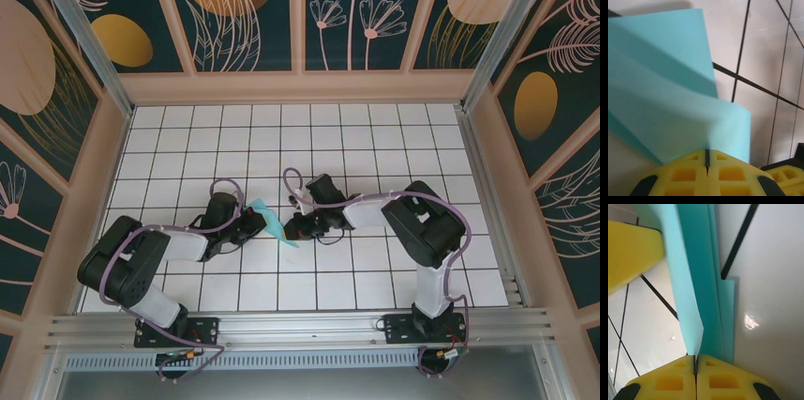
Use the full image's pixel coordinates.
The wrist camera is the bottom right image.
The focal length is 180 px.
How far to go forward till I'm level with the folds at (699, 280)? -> Approx. 0.4 inches.
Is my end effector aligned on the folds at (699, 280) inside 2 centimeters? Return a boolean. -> false
